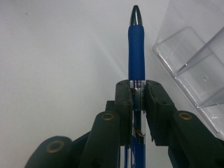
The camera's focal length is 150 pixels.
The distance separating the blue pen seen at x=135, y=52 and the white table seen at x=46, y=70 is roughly 0.126 m.
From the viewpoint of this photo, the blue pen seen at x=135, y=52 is 0.087 m away.
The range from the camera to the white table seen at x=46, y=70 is 0.178 m.
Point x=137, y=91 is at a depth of 0.088 m.
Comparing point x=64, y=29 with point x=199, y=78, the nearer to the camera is point x=199, y=78.
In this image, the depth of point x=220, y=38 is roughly 0.170 m.
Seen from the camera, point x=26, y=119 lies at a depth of 0.165 m.
